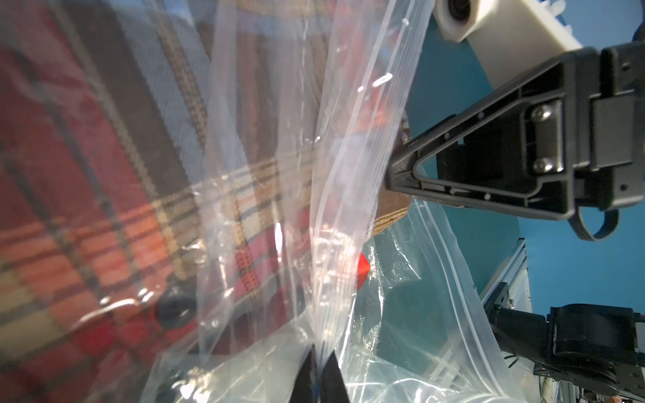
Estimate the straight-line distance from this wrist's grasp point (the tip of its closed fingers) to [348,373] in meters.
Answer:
0.118

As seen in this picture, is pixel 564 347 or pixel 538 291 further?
pixel 538 291

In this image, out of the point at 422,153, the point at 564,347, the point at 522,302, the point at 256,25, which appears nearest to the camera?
the point at 256,25

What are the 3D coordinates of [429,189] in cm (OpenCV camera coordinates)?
(5.8, -0.7, 11.9)

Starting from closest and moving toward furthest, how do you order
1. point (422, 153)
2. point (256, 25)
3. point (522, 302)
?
point (256, 25) < point (422, 153) < point (522, 302)

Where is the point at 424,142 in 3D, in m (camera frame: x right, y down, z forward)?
(0.053, -0.029, 0.113)

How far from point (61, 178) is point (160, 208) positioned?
0.026m

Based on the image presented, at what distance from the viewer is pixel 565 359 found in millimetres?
293

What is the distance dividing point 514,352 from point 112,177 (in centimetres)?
50.0

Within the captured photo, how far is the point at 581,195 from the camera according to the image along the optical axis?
4.09 inches

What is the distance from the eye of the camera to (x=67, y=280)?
7.0 cm

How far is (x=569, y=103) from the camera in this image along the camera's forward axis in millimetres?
96

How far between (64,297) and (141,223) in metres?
0.029

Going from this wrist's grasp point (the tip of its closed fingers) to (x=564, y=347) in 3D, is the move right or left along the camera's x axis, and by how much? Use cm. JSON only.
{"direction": "right", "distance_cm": 32.2}

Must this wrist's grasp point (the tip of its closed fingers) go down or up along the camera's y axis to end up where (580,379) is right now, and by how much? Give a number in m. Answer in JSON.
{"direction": "down", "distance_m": 0.159}

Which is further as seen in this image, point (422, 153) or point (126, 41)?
point (422, 153)

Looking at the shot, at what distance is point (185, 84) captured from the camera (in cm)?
8.5

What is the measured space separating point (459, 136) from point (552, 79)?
4.1 cm

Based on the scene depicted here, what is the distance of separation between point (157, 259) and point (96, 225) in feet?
0.067

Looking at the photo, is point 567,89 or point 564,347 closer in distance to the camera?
point 567,89

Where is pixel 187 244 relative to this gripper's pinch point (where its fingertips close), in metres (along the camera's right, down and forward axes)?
(-0.051, -0.036, -0.007)

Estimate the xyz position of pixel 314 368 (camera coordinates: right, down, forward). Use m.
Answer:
(-0.001, 0.051, 0.075)

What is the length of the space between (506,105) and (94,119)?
0.164m

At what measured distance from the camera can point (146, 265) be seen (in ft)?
0.270

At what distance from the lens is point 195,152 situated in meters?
0.086

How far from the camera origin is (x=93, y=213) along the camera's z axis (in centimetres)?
7.3

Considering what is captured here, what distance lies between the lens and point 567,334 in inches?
11.76
